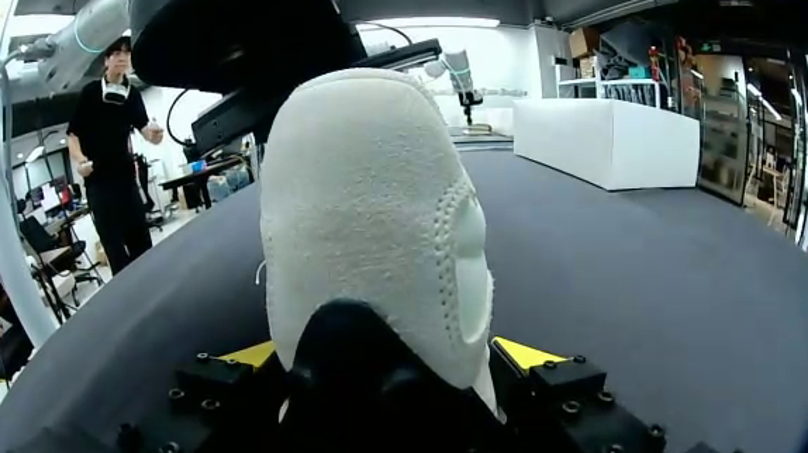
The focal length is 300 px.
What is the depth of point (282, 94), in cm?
11.0
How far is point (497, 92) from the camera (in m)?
3.544
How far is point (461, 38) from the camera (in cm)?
389.8
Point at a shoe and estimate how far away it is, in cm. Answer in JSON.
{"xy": [363, 214], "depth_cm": 7.0}
